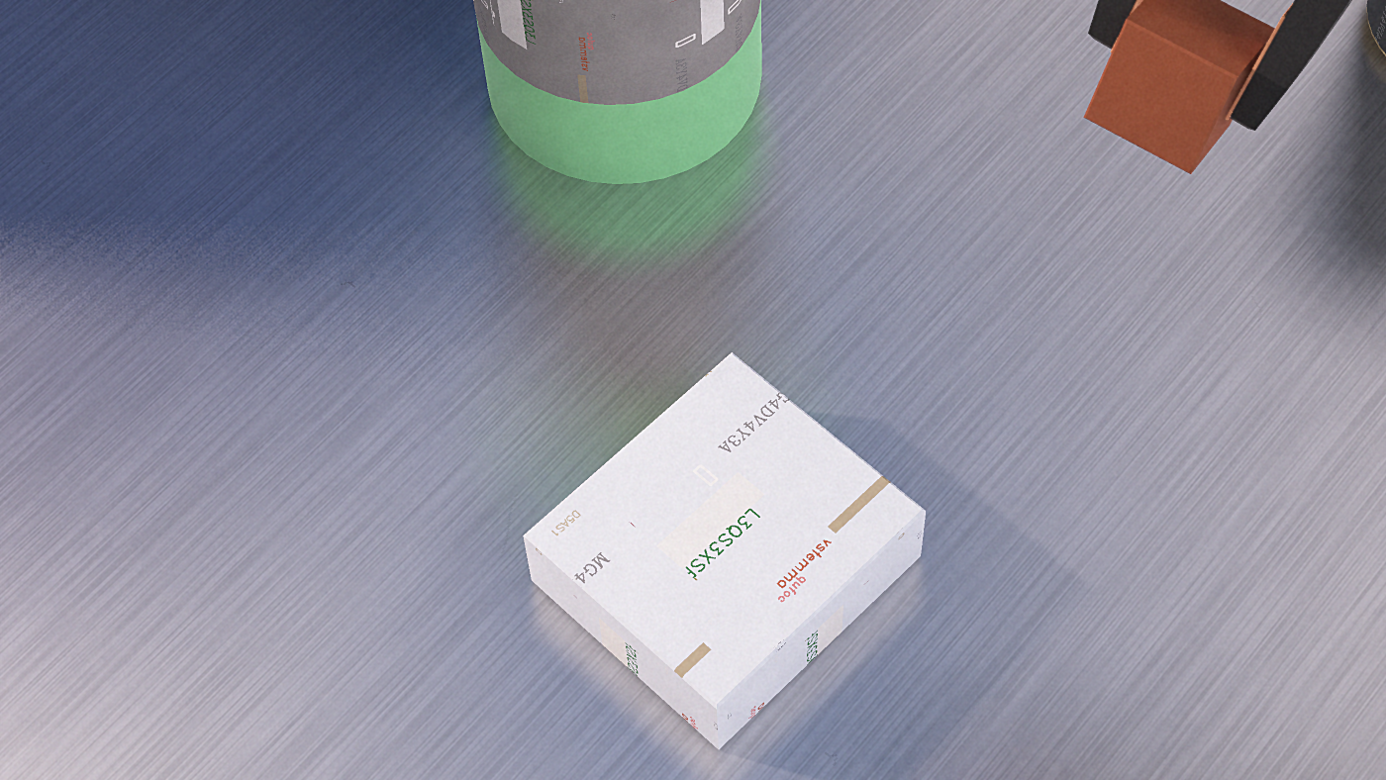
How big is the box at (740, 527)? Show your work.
True span ≈ 8.5 cm
Edge pixels: (611, 651), (835, 437)
Apparent span = √((835 - 611)² + (651 - 437)²) = 310 px
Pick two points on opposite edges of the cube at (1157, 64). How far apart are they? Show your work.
True span ≈ 2.6 cm
Edge pixels: (1115, 45), (1234, 100)
Apparent span = √((1234 - 1115)² + (100 - 45)²) = 131 px
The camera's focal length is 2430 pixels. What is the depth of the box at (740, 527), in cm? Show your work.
Depth = focal length · true span / apparent span = 2430 · 8.5 / 310 = 66.6 cm
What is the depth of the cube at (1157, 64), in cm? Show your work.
Depth = focal length · true span / apparent span = 2430 · 2.6 / 131 = 48.2 cm
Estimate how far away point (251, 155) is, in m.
0.767
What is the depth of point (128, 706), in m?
0.670
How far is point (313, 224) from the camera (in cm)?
75.3
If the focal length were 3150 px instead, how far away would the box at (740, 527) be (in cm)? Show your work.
Depth = focal length · true span / apparent span = 3150 · 8.5 / 310 = 86.4 cm
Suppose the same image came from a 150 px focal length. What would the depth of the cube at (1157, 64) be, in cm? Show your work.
Depth = focal length · true span / apparent span = 150 · 2.6 / 131 = 3.0 cm
